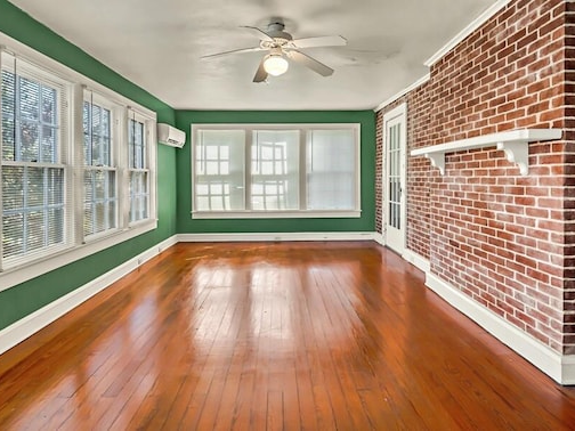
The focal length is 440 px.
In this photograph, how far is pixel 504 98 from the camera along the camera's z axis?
129 inches

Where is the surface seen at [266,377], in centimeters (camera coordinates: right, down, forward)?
(-13, 97, 266)

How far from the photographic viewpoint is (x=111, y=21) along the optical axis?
3.59m

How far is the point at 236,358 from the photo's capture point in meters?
2.95

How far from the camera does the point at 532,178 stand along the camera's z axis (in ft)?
9.64

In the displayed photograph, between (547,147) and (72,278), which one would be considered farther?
(72,278)

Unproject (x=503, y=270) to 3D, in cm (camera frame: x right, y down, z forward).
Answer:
(158, 40, 328)

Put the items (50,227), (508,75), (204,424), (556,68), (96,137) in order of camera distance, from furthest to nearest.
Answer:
(96,137) → (50,227) → (508,75) → (556,68) → (204,424)

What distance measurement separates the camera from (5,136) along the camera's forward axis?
10.4 feet

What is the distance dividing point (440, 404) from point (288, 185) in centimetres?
645

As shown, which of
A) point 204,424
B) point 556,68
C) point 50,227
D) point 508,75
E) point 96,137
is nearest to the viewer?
point 204,424

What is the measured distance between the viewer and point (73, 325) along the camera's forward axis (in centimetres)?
361

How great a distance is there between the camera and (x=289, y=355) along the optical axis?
3.01m

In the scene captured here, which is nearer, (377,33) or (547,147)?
(547,147)

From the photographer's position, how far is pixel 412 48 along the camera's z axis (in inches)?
174

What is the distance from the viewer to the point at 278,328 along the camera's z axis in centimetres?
353

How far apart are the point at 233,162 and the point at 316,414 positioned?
6695 millimetres

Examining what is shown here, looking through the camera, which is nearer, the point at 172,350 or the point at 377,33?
the point at 172,350

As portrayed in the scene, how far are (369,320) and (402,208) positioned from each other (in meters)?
3.40

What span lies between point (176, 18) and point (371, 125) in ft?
18.1

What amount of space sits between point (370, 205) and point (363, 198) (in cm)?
19

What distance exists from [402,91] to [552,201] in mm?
4281

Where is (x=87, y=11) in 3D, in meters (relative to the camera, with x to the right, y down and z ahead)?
(-1.55, -1.57, 3.39)
